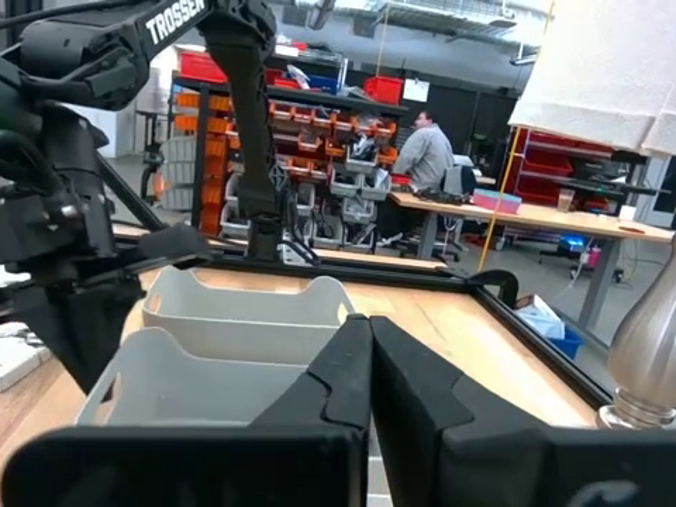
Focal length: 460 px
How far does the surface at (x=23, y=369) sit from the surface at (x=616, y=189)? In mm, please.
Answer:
4306 mm
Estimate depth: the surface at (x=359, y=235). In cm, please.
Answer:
255.1 cm
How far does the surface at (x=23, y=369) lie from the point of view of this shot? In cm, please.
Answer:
38.3 cm
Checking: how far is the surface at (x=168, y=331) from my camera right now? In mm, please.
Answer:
369 mm
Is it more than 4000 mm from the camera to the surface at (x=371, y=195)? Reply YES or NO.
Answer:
NO
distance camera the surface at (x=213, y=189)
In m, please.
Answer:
2.655 m
